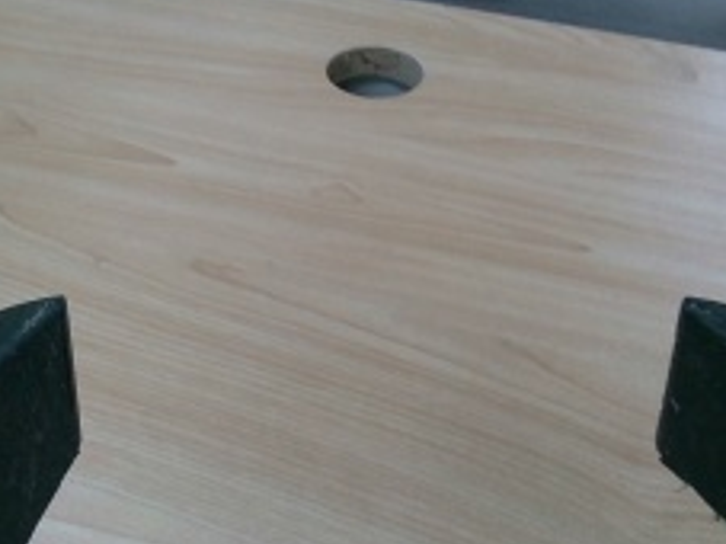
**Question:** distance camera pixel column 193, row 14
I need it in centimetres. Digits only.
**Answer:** 38.6

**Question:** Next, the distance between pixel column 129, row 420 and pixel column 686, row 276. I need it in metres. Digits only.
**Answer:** 0.204

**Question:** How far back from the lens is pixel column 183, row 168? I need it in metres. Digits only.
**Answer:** 0.292

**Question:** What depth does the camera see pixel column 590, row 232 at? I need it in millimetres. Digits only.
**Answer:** 279

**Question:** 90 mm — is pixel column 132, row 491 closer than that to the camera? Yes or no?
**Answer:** No.

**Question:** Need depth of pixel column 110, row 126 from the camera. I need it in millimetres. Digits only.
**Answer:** 310

